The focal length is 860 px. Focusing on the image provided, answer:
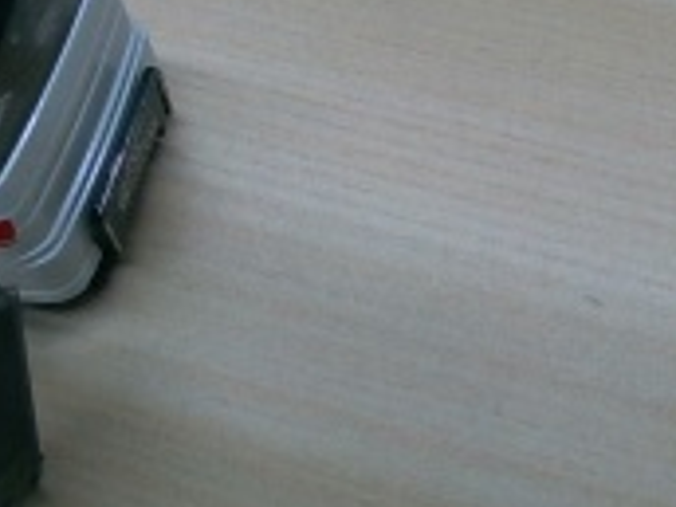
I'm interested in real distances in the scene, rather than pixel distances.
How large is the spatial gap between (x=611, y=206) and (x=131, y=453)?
0.222 ft

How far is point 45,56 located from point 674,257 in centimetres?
7.9

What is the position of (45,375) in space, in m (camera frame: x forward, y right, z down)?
(0.103, -0.035, 0.015)

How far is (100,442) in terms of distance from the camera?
0.099m

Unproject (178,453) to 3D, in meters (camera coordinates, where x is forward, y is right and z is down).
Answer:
(0.098, -0.018, 0.023)

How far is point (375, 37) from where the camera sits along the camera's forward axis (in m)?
0.127

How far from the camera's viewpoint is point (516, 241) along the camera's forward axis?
11.0cm

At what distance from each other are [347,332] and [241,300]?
0.014 metres

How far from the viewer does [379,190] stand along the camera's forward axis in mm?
114

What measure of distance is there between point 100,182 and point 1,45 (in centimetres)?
1.8

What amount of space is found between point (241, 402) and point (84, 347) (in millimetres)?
21

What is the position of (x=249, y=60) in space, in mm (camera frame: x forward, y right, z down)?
(126, -13, -28)

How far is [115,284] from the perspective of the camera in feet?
0.358

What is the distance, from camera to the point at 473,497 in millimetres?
95

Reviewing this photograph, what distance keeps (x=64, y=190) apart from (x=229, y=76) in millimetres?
37

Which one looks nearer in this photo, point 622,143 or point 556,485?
point 556,485

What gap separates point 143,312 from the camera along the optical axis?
107 millimetres

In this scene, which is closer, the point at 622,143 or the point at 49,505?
the point at 49,505

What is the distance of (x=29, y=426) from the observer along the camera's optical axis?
0.082 metres

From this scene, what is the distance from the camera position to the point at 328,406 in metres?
0.100
